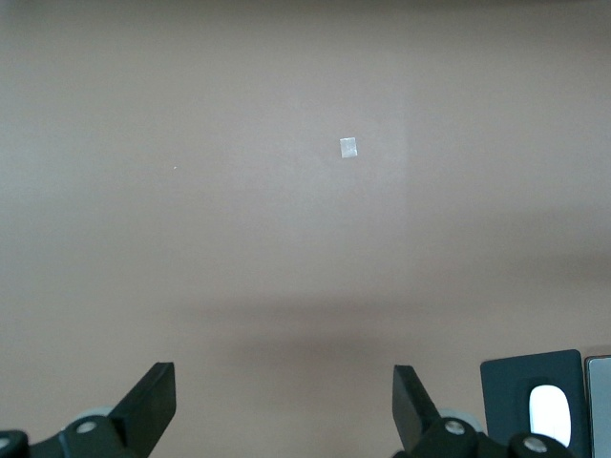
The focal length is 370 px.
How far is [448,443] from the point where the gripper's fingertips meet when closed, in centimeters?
8.2

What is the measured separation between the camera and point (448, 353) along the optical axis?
0.597m

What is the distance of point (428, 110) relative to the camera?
0.579 m

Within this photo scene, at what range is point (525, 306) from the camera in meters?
0.591

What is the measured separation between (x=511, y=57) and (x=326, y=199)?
362mm

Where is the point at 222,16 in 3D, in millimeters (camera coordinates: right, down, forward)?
(-135, -341, 578)

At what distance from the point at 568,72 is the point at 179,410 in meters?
0.827

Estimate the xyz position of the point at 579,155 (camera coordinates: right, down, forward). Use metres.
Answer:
(0.428, -0.123, 0.577)

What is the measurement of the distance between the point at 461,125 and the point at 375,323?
13.52 inches

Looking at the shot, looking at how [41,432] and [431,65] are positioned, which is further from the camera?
[41,432]

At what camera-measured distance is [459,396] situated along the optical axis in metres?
0.599

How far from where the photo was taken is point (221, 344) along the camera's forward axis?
1.984 feet

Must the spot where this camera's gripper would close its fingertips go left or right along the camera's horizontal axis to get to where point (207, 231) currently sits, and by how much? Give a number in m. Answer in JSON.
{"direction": "left", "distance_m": 0.152}

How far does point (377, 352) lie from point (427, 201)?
0.256 meters

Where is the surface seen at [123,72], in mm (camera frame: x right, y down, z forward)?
(-296, -258, 587)

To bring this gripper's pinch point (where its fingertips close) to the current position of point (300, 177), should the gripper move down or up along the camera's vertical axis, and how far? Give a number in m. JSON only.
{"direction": "up", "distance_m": 0.150}

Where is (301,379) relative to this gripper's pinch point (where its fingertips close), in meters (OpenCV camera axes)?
(-0.002, 0.177, 0.440)

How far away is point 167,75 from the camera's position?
0.585 metres

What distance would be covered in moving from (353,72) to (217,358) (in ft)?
1.673

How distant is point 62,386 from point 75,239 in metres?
0.250

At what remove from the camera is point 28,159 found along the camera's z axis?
597 mm

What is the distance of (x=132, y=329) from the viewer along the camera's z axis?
0.607 m

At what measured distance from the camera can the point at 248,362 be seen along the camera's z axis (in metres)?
0.605
